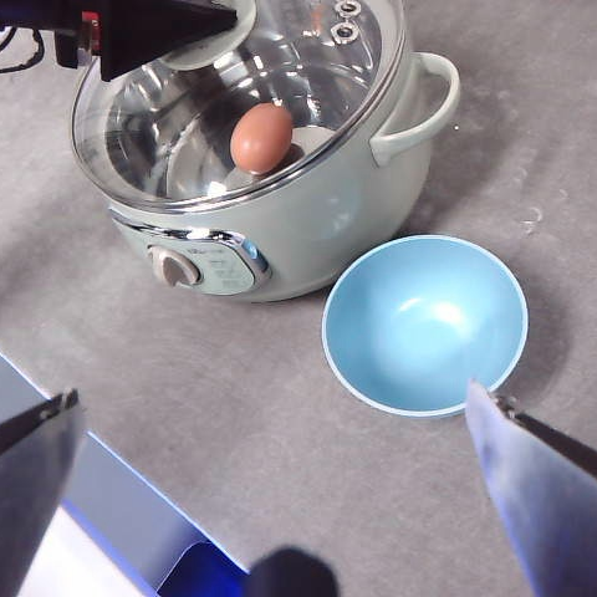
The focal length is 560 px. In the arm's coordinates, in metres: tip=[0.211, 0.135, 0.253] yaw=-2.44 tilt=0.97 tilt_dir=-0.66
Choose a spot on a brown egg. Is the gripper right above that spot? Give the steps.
Brown egg: pixel (264, 129)
Going straight down, the gripper lands at: (395, 558)
Error right in the image ≈ -0.057 m
Error up in the image ≈ 0.278 m
Image right, in the arm's axes = (cos(yaw), sin(yaw)) = (cos(-2.44), sin(-2.44)) = (-0.764, -0.645)
Image up, in the arm's axes = (-sin(yaw), cos(yaw)) = (0.645, -0.764)
Move = error right × image right + error up × image up = -0.057 × (-0.764, -0.645) + 0.278 × (0.645, -0.764) = (0.223, -0.176) m
Target = tip + move = (0.211, 0.135) + (0.223, -0.176) = (0.434, -0.041) m
Distance to move = √(0.223² + (-0.176)²) = 0.284 m
Lined up (within 0.02 m)? 0.284 ≥ 0.02, so no
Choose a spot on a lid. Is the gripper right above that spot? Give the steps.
Lid: pixel (153, 127)
Going straight down, the gripper lands at: (395, 558)
Error right in the image ≈ -0.153 m
Error up in the image ≈ 0.314 m
Image right, in the arm's axes = (cos(yaw), sin(yaw)) = (cos(-2.44), sin(-2.44)) = (-0.764, -0.645)
Image up, in the arm's axes = (-sin(yaw), cos(yaw)) = (0.645, -0.764)
Move = error right × image right + error up × image up = -0.153 × (-0.764, -0.645) + 0.314 × (0.645, -0.764) = (0.319, -0.141) m
Target = tip + move = (0.211, 0.135) + (0.319, -0.141) = (0.530, -0.006) m
Distance to move = √(0.319² + (-0.141)²) = 0.349 m
Lined up (within 0.02 m)? 0.349 ≥ 0.02, so no
